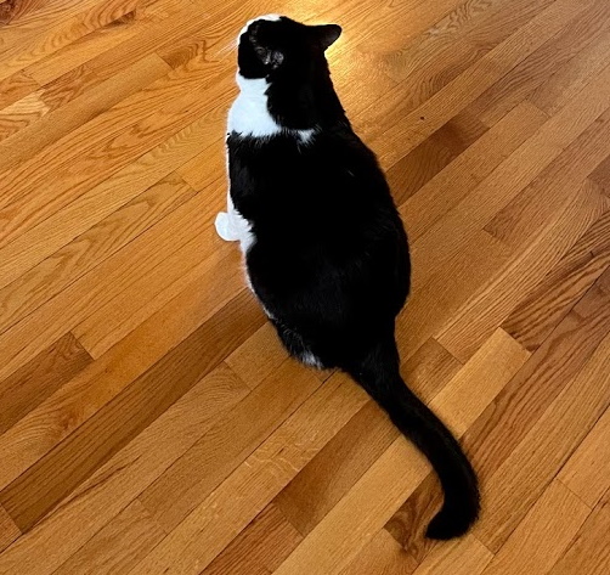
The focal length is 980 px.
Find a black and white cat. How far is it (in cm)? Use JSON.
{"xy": [326, 237], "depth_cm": 108.5}
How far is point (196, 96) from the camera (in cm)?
144.0
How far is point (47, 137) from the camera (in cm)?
138.2
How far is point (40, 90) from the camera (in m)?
1.424
